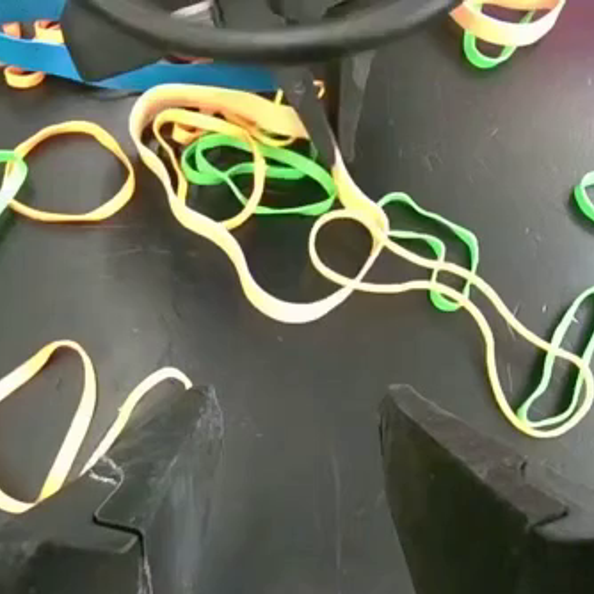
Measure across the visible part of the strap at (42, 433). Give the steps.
True size ≈ 4.6 cm
Edge pixels: (3, 379), (69, 469)
Size in pixels = √((69 - 3)² + (469 - 379)²) = 112 px
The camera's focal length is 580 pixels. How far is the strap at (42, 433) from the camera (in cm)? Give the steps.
Depth = focal length × true size / size in pixels = 580 × 4.6 / 112 = 23.8 cm
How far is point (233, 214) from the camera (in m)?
0.274
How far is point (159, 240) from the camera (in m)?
0.266
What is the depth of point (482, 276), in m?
0.270
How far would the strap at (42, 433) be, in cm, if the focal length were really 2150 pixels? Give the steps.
Depth = focal length × true size / size in pixels = 2150 × 4.6 / 112 = 88.3 cm
